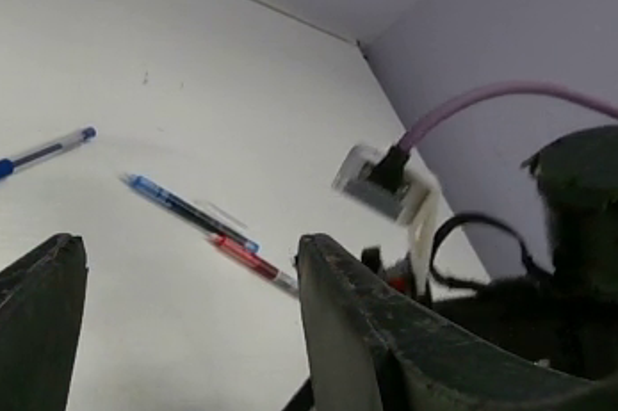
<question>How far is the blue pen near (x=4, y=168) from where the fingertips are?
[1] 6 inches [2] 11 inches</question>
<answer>[2] 11 inches</answer>
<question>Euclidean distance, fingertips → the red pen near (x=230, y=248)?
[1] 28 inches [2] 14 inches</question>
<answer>[2] 14 inches</answer>
